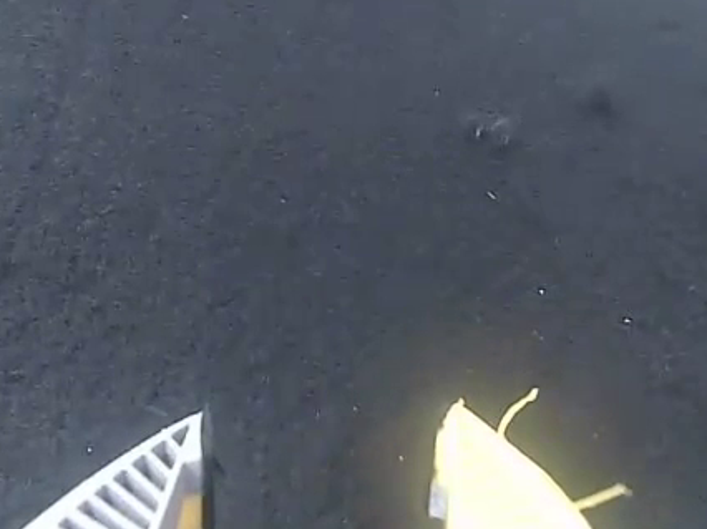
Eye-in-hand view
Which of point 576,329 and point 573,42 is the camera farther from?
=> My answer is point 573,42.
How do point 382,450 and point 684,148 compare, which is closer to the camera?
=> Point 382,450 sits closer.
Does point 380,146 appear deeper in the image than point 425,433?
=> yes
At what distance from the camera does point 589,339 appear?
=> Depth: 0.231 metres.
